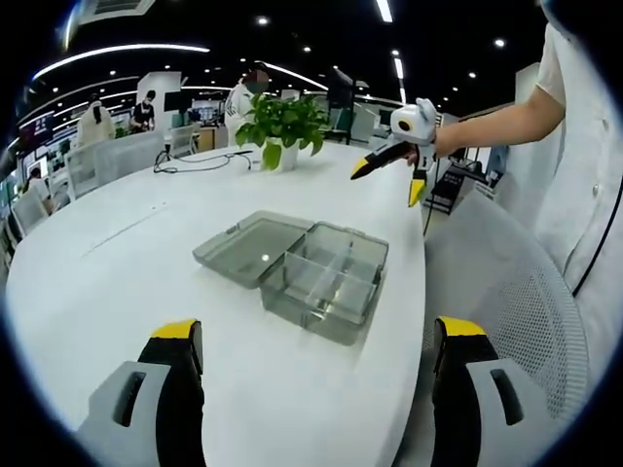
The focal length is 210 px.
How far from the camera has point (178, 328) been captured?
0.08 m

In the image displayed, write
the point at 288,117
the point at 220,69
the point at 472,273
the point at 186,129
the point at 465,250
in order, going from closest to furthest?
1. the point at 472,273
2. the point at 465,250
3. the point at 288,117
4. the point at 186,129
5. the point at 220,69

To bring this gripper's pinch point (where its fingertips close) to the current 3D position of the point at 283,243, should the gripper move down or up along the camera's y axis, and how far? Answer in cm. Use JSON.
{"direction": "up", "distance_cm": 4.1}

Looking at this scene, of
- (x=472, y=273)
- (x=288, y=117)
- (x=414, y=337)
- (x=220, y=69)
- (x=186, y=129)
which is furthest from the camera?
(x=220, y=69)

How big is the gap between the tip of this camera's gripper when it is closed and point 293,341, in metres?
0.10

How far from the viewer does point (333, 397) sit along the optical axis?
14.0 centimetres

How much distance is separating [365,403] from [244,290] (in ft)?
0.63

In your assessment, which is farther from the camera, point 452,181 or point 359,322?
point 452,181

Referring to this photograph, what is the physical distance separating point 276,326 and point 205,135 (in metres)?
4.94

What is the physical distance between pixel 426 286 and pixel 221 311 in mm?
316

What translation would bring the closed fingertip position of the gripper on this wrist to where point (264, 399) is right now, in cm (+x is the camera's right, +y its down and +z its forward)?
(-4.9, 8.9, 1.6)

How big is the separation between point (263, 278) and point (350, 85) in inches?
86.00

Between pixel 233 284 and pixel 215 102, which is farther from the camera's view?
pixel 215 102

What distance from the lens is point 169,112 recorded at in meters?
2.50

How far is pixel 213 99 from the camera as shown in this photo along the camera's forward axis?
4081 mm

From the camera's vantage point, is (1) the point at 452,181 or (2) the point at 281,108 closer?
(2) the point at 281,108

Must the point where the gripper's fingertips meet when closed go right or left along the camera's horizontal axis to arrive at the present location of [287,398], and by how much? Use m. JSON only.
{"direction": "left", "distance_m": 0.029}

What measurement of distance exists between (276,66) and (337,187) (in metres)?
5.42

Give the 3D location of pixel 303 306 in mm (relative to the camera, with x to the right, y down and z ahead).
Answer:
(-12, 70, 183)

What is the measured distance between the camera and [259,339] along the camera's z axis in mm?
187

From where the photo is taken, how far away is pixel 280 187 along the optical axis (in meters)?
0.58

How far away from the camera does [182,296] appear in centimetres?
21.3

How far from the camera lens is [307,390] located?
0.475 feet

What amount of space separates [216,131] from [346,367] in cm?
505.9

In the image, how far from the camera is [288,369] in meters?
0.16

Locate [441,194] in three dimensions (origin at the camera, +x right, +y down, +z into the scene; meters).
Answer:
(1.936, -0.586, 2.719)

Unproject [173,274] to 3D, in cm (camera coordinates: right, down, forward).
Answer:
(-20.5, 6.2, 23.9)
